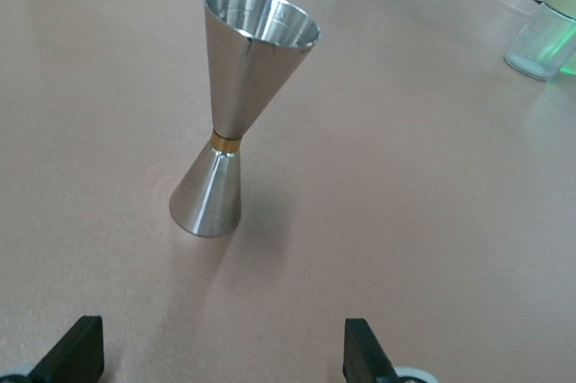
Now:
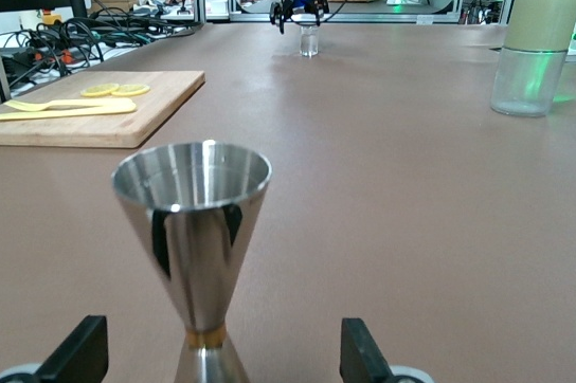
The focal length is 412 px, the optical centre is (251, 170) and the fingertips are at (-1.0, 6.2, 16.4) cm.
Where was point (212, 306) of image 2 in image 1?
[238, 123]
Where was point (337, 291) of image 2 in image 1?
[318, 157]
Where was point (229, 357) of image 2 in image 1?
[234, 165]
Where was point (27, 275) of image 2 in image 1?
[67, 64]
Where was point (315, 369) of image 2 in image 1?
[285, 201]
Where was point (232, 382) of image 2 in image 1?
[230, 184]
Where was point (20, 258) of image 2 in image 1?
[61, 48]
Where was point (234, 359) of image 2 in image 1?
[237, 168]
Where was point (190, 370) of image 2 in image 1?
[206, 162]
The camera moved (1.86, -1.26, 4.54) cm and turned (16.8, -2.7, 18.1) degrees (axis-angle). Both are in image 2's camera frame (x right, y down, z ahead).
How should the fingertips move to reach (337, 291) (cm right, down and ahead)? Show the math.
Match in image 1: (318, 157)
Lens distortion: small
Without the rotation = (318, 157) rotated by (-16.8, 2.7, -18.1) degrees = (352, 254)
Disparity in y = 254 - 291 = -37 px
Pixels from centre = 254 - 170 = 84 px
Depth = (focal length * move down - pixels from centre * move ahead) / disparity = (412 * (-1.26) - 84 * 4.54) / (-37) = (-519.12 - 381.36) / (-37) = -900.48 / (-37) = 24.3 cm
Right of the camera = (x - centre x) * depth / focal length = (337 - 251) * 24.3 / 412 = 5.1 cm
Down from the camera = (y - centre y) * depth / focal length = (291 - 170) * 24.3 / 412 = 7.1 cm
Offset = (right, down, depth) - fingertips = (5.1, 7.1, 24.3) - (-1.0, 6.2, 16.4) = (6.1, 0.9, 7.9) cm
Between the fingers? no
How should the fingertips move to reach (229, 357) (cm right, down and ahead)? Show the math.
Match in image 1: (234, 165)
Lens distortion: small
Without the rotation = (234, 165) rotated by (-16.8, 2.7, -18.1) degrees = (272, 290)
Disparity in y = 290 - 357 = -67 px
Pixels from centre = 290 - 170 = 120 px
Depth = (focal length * move down - pixels from centre * move ahead) / disparity = (412 * (-1.26) - 120 * 4.54) / (-67) = (-519.12 - 544.8) / (-67) = -1063.92 / (-67) = 15.9 cm
Right of the camera = (x - centre x) * depth / focal length = (229 - 251) * 15.9 / 412 = -0.8 cm
Down from the camera = (y - centre y) * depth / focal length = (357 - 170) * 15.9 / 412 = 7.2 cm
Offset = (right, down, depth) - fingertips = (-0.8, 7.2, 15.9) - (-1.0, 6.2, 16.4) = (0.2, 1.0, -0.5) cm
Between the fingers? yes
